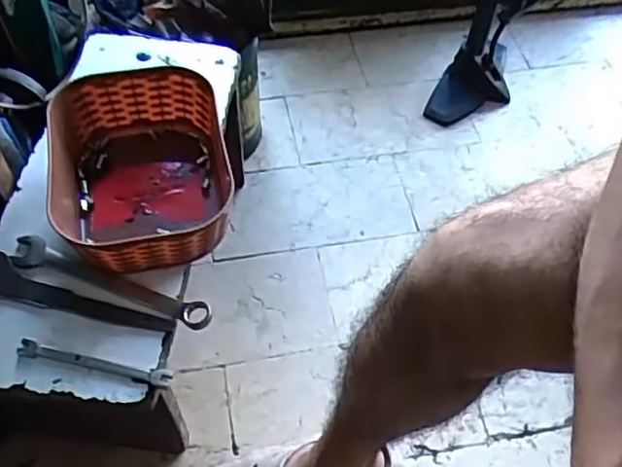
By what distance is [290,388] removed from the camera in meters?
0.785

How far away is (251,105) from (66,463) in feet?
1.702

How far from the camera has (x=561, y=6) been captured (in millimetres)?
1200

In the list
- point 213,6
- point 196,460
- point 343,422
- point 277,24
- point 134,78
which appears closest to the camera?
point 343,422

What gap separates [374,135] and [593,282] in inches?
29.32

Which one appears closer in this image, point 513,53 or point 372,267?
point 372,267

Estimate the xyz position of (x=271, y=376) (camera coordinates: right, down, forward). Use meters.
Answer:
(-0.050, 0.179, 0.789)

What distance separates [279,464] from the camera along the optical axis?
2.150ft

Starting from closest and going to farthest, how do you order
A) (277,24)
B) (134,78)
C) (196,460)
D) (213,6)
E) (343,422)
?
(343,422)
(134,78)
(196,460)
(213,6)
(277,24)

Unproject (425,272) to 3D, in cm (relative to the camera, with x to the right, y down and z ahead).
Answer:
(6.1, 2.1, 33.8)

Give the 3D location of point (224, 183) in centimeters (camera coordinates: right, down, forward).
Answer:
(-8.7, -5.1, 63.6)

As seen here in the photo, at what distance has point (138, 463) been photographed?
721 mm

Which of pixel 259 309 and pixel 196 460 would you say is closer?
pixel 196 460

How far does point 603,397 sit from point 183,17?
689mm

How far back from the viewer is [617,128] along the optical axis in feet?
3.470

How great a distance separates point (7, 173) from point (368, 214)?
0.493 meters

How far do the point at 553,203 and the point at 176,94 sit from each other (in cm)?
45.0

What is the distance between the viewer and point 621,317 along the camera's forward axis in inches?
10.47

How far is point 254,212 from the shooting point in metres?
0.923

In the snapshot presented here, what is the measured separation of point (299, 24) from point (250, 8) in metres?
0.312

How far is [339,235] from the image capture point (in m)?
0.909

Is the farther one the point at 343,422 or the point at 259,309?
the point at 259,309

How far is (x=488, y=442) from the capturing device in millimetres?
752
